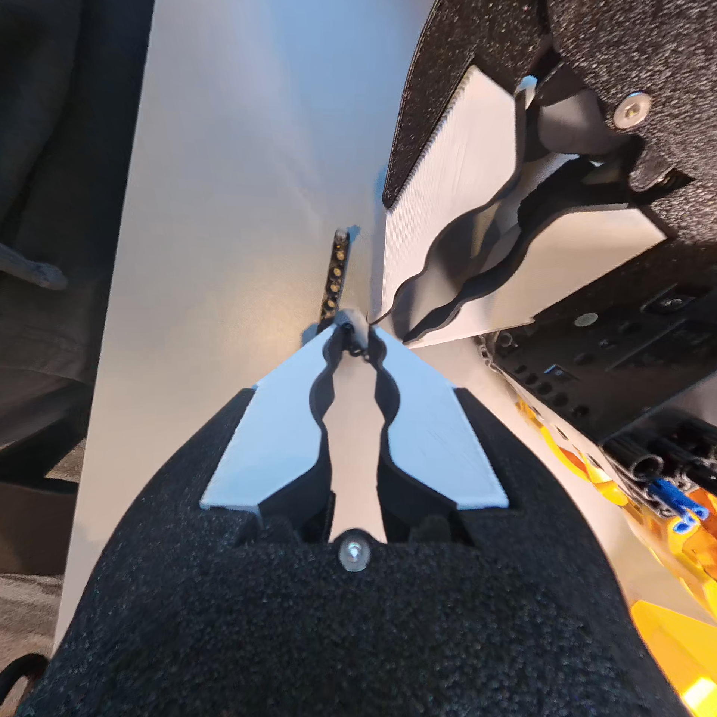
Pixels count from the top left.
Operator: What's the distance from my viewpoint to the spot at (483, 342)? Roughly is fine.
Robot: Estimated at 6in.
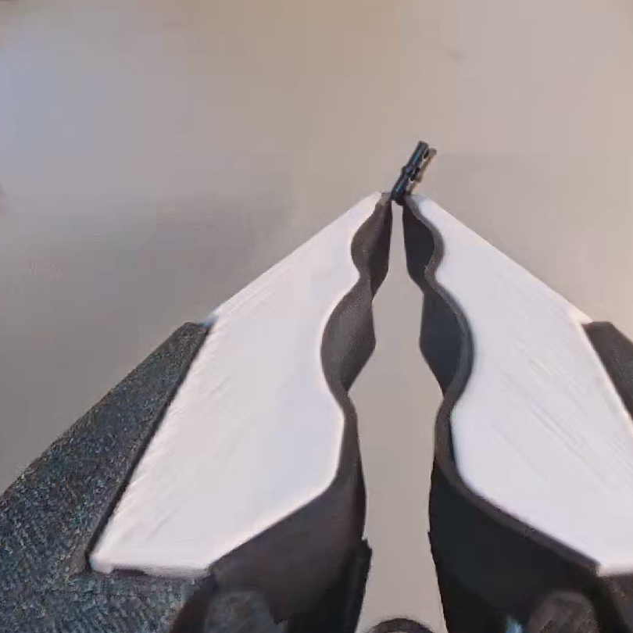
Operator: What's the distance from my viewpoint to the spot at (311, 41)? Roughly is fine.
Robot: Estimated at 8in.
